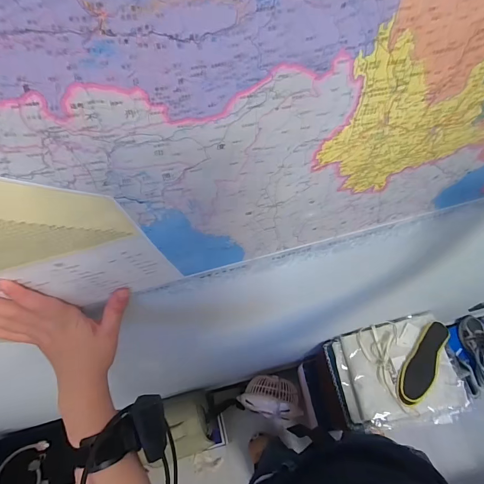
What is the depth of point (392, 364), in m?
0.894
